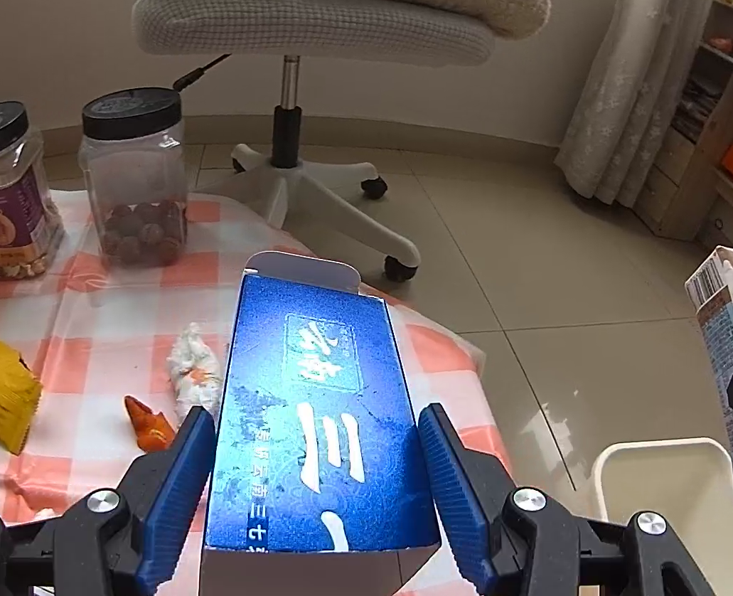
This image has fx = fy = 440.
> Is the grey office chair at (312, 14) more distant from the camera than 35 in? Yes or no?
no
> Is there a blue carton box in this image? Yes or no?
yes
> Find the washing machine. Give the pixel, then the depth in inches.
I can't spot any washing machine.
